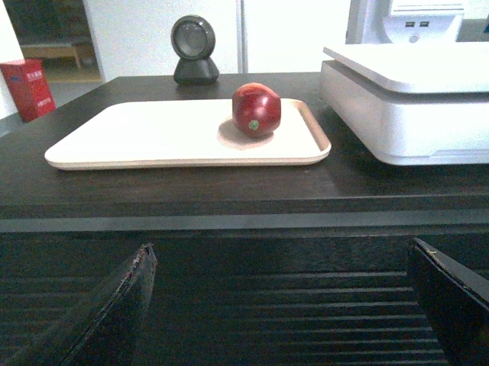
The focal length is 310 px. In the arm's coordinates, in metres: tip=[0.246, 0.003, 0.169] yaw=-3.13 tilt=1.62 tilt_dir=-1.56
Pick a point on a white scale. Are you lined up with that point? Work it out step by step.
White scale: at (404, 99)
Where the gripper would land if lowered vertically: below the picture
Error right in the picture ≈ 0.120 m
Error up in the picture ≈ 0.186 m
Picture right, in the arm's axes = (cos(yaw), sin(yaw)) = (cos(-3.13), sin(-3.13)) = (-1.000, -0.012)
Picture up, in the arm's axes = (-sin(yaw), cos(yaw)) = (0.012, -1.000)
Move = error right × picture right + error up × picture up = 0.120 × (-1.000, -0.012) + 0.186 × (0.012, -1.000) = (-0.118, -0.187) m
Target = tip + move = (0.246, 0.003) + (-0.118, -0.187) = (0.128, -0.184) m
Distance to move = √((-0.118)² + (-0.187)²) = 0.221 m
Lined up (within 0.02 m)? 0.221 ≥ 0.02, so no
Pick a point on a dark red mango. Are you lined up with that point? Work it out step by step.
Dark red mango: at (257, 110)
Where the gripper would land if lowered vertically: below the picture
Error right in the picture ≈ -0.002 m
Error up in the picture ≈ 0.274 m
Picture right, in the arm's axes = (cos(yaw), sin(yaw)) = (cos(-3.13), sin(-3.13)) = (-1.000, -0.012)
Picture up, in the arm's axes = (-sin(yaw), cos(yaw)) = (0.012, -1.000)
Move = error right × picture right + error up × picture up = -0.002 × (-1.000, -0.012) + 0.274 × (0.012, -1.000) = (0.005, -0.274) m
Target = tip + move = (0.246, 0.003) + (0.005, -0.274) = (0.251, -0.271) m
Distance to move = √(0.005² + (-0.274)²) = 0.274 m
Lined up (within 0.02 m)? 0.274 ≥ 0.02, so no
